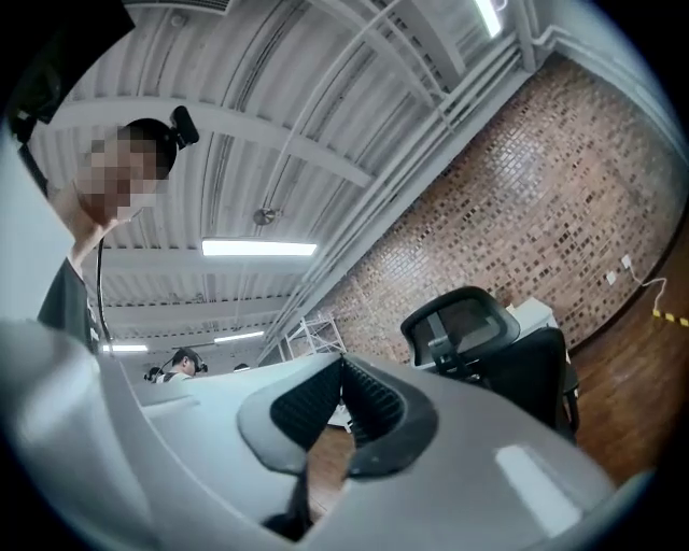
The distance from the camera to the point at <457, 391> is 2in.
